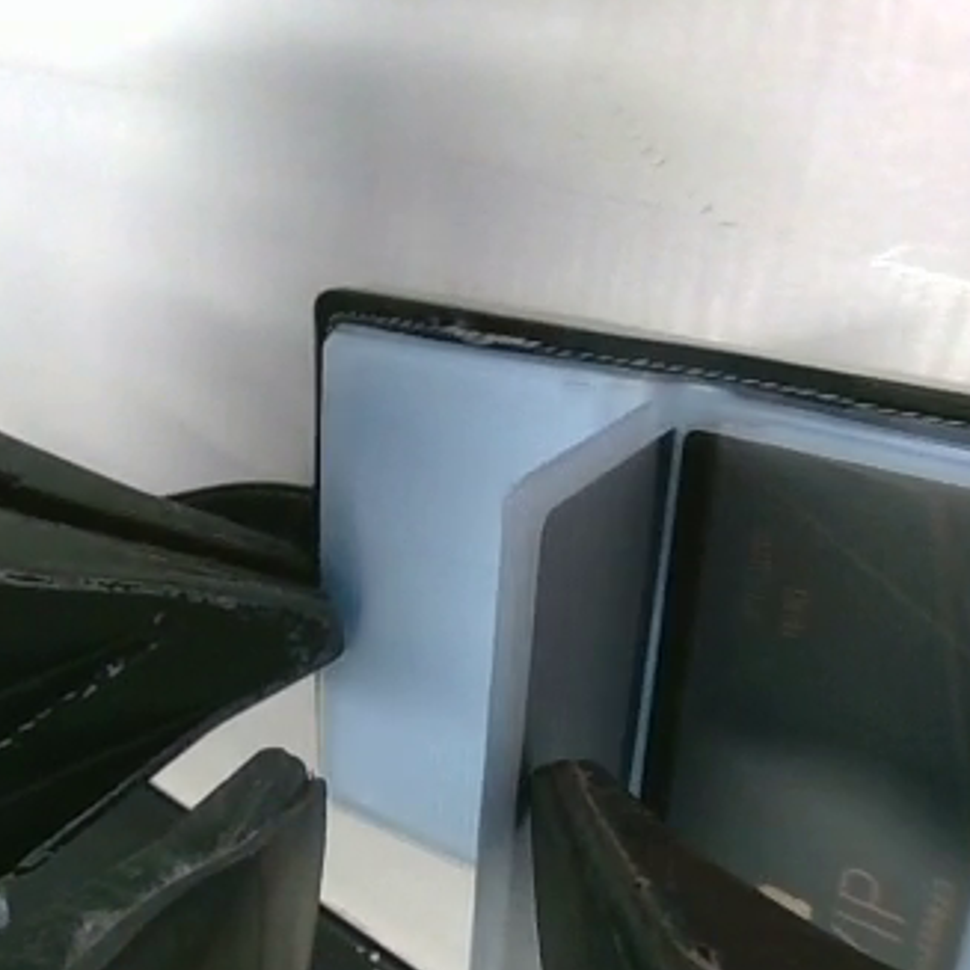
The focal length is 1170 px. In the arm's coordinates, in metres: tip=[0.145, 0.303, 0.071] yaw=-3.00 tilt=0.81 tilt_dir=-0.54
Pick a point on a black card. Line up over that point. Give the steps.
Black card: pixel (855, 609)
Spot straight below the gripper: (598, 671)
Gap right in the picture ≈ 0.035 m
Gap up in the picture ≈ 0.016 m
Picture right, in the arm's axes = (cos(yaw), sin(yaw)) = (cos(-3.00), sin(-3.00)) = (-0.990, -0.141)
Picture up, in the arm's axes = (-sin(yaw), cos(yaw)) = (0.141, -0.990)
Move = gap right × picture right + gap up × picture up = 0.035 × (-0.990, -0.141) + 0.016 × (0.141, -0.990) = (-0.032, -0.021) m
New position = tip + move = (0.145, 0.303) + (-0.032, -0.021) = (0.113, 0.282) m
Distance to move = √((-0.032)² + (-0.021)²) = 0.038 m
Already lined up (within 0.02 m)? 0.038 ≥ 0.02, so no
